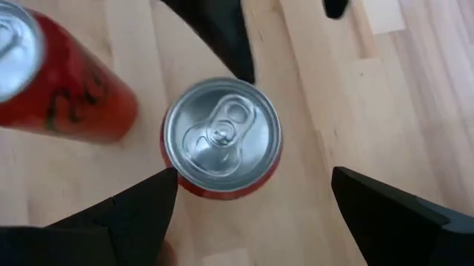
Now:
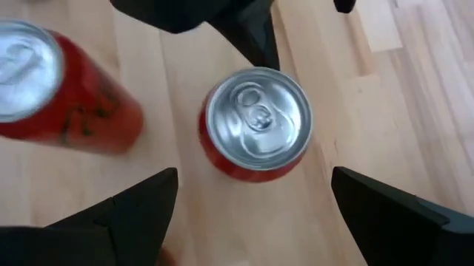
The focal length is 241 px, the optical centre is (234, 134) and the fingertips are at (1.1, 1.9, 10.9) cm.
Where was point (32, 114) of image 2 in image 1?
[13, 98]
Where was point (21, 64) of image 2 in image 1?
[2, 44]
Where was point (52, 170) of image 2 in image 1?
[46, 160]
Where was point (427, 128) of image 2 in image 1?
[429, 113]
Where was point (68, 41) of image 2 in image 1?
[50, 21]
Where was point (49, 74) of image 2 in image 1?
[32, 56]
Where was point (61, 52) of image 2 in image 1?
[40, 31]
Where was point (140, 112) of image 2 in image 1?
[133, 100]
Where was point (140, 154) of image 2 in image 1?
[136, 144]
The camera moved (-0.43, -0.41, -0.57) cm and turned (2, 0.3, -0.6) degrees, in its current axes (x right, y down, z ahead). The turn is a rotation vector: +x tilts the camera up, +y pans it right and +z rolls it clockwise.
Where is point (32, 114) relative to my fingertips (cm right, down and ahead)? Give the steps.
In image 1: (13, 98)
Lens distortion: small
Corrected for the turn = (13, 98) rotated by (-2, -0.3, 0.6) degrees = (12, 104)
Disparity in x = 12 − 32 = -20 px
Pixels from centre = 12 − 234 = -222 px
Depth = (focal length × move right − pixels from centre × move ahead) / disparity = (241 × (-0.43) − (-222) × (-0.57)) / (-20) = (-103.63 − 126.54) / (-20) = -230.17 / (-20) = 11.5 cm
Right of the camera ≈ -9.8 cm
Down from the camera ≈ -1.0 cm
Offset = (right, down, depth) − fingertips = (-9.8, -1.0, 11.5) − (1.1, 1.9, 10.9) = (-10.9, -2.9, 0.6) cm
If I closed now, would that point be between the fingertips? no
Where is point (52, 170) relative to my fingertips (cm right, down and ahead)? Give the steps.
In image 1: (46, 160)
Lens distortion: small
Corrected for the turn = (46, 160) rotated by (-2, -0.3, 0.6) degrees = (43, 167)
Disparity in x = 43 − 52 = -9 px, too small to triangulate
Depth by eye ≈ 22.7 cm
Right of the camera ≈ -17.4 cm
Down from the camera ≈ 3.4 cm
Offset = (right, down, depth) − fingertips = (-17.4, 3.4, 22.7) − (1.1, 1.9, 10.9) = (-18.5, 1.5, 11.8) cm
If I closed now, would that point be between the fingertips? no
